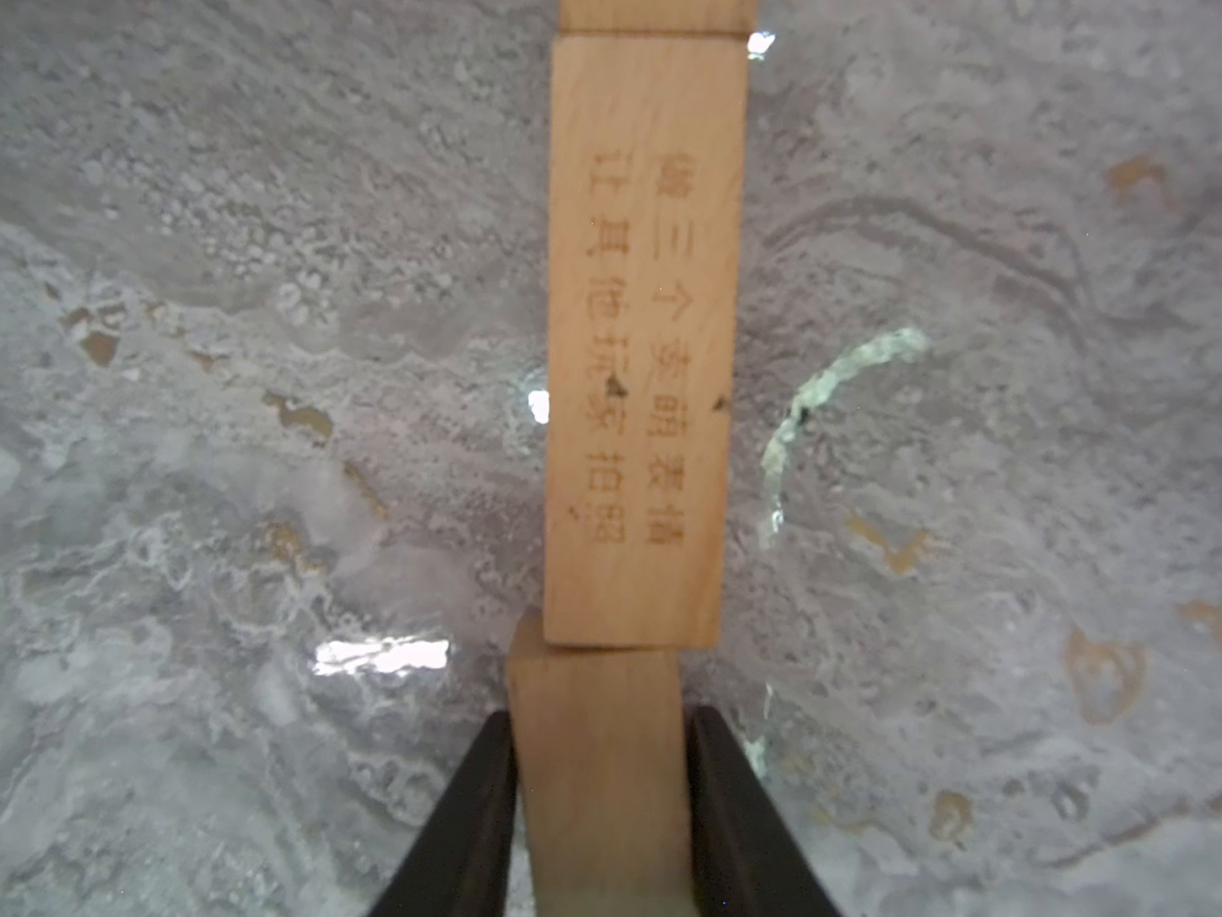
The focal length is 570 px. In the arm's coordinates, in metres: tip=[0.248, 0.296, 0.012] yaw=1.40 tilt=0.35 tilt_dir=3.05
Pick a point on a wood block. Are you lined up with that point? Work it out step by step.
Wood block: at (597, 809)
Spot straight below the gripper: (600, 743)
Offset right in the picture ≈ 0.000 m
Offset up in the picture ≈ 0.000 m
Picture right, in the arm's axes = (cos(yaw), sin(yaw)) = (cos(1.40), sin(1.40)) = (0.170, 0.985)
Picture up, in the arm's axes = (-sin(yaw), cos(yaw)) = (-0.985, 0.170)
Move = offset right · picture right + offset up · picture up = 0.000 · (0.170, 0.985) + 0.000 · (-0.985, 0.170) = (0.000, 0.000) m
New position = tip + move = (0.248, 0.296) + (0.000, 0.000) = (0.248, 0.296) m
Distance to move = √(0.000² + 0.000²) = 0.000 m
Lined up (within 0.02 m)? 0.000 < 0.02, so yes
